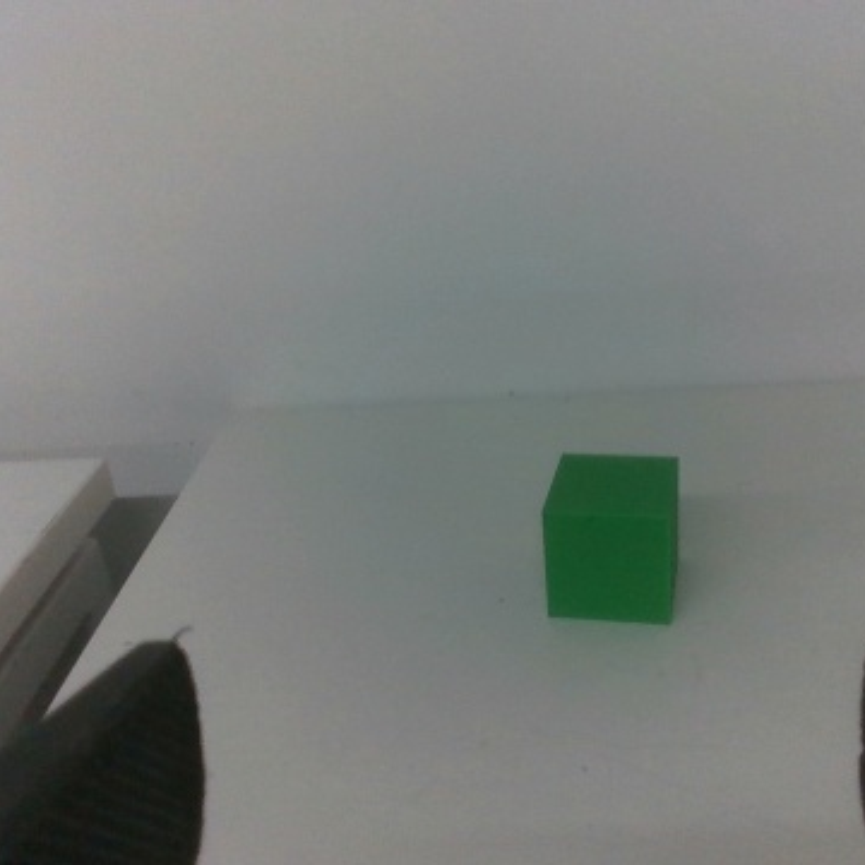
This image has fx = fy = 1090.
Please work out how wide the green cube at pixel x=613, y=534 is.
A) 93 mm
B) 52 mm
B
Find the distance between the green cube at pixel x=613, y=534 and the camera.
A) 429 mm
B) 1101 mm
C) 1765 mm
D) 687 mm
A
